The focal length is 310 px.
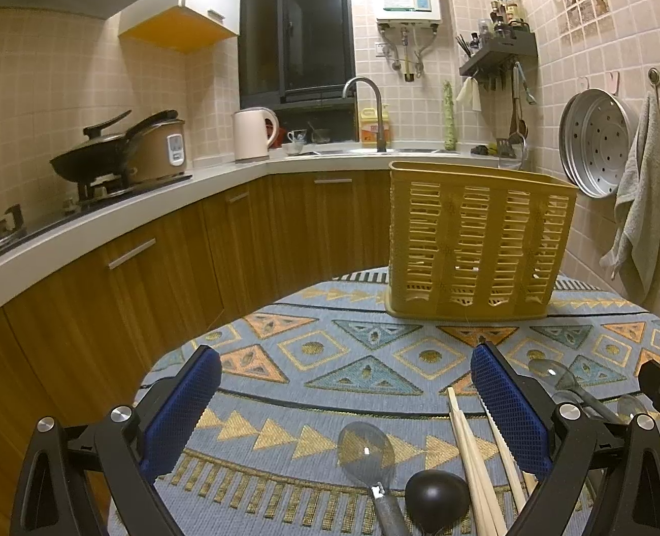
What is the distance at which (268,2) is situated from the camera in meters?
1.38

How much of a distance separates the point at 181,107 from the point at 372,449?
1737 millimetres

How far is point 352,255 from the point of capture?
1262 mm

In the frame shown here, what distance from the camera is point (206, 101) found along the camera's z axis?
139.3 centimetres

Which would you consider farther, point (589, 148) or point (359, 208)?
point (359, 208)

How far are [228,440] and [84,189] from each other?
2.784 feet

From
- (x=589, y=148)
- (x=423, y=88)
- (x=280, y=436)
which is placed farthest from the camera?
(x=423, y=88)

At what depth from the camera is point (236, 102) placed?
1598mm

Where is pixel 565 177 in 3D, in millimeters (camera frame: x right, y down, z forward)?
(713, -275, 721)

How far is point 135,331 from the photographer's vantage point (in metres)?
0.54

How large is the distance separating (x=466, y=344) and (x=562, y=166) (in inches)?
31.87

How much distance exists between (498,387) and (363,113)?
1642 millimetres

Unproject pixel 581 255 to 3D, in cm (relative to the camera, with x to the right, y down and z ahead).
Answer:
(70.1, -3.2, 66.3)

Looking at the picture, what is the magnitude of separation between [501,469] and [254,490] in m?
0.15

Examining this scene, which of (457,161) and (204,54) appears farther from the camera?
(204,54)

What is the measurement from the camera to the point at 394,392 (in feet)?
0.71

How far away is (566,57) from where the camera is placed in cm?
55.0

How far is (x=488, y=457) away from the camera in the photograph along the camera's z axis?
0.500 feet

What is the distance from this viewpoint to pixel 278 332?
0.958 feet

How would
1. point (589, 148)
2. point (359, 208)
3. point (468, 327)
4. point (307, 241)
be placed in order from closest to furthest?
point (468, 327)
point (589, 148)
point (359, 208)
point (307, 241)

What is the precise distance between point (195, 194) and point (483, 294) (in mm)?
701

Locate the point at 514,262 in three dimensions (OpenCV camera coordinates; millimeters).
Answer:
(174, -4, 259)

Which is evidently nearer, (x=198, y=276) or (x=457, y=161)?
(x=198, y=276)
